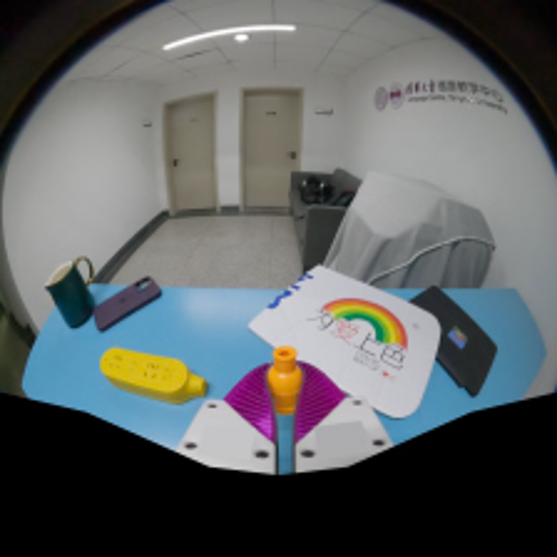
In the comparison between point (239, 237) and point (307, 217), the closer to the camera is point (307, 217).
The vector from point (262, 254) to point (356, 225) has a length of 4.9 ft.
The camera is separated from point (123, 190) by 6.6 ft.
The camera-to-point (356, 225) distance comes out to 2.6 ft.
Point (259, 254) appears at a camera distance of 7.3 ft.
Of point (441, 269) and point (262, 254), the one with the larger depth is point (262, 254).
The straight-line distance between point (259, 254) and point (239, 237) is 1.6 ft.
